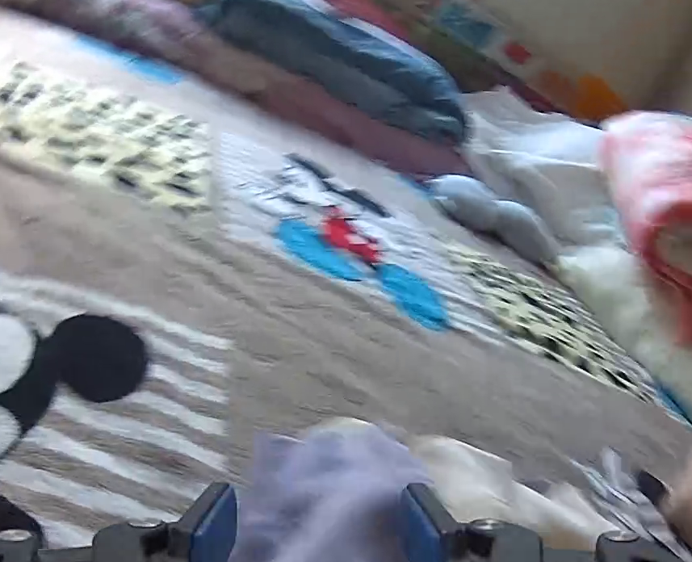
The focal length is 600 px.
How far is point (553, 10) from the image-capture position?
61.26 inches

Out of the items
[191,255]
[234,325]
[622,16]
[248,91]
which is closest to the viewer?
[234,325]

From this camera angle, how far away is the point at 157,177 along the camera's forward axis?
51.9 centimetres

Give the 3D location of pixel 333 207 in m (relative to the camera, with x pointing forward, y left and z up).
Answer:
(0.697, 0.014, 0.085)

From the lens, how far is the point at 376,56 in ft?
3.613

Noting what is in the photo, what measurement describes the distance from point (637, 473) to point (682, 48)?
1.747 meters

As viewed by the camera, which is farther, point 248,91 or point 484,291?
point 248,91

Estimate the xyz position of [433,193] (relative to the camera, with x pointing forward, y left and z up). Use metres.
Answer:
(1.009, -0.147, 0.150)

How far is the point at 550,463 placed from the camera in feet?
1.402

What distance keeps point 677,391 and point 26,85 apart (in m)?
0.928

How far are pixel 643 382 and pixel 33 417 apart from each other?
2.519 ft

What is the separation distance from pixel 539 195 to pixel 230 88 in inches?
24.93

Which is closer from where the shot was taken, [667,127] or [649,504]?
[649,504]

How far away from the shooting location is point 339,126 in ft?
3.486

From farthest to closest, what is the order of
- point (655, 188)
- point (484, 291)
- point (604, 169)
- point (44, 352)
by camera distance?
point (604, 169) > point (655, 188) > point (484, 291) > point (44, 352)

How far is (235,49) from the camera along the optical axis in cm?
100.0

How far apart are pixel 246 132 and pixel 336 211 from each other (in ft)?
0.682

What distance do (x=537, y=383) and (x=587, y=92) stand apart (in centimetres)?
141.7

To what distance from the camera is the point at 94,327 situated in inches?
11.66

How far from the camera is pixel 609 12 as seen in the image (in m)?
1.584

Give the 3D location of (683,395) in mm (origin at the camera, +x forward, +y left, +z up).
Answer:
(759, -489, -150)

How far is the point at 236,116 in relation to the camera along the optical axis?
2.782ft

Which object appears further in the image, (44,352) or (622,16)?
(622,16)
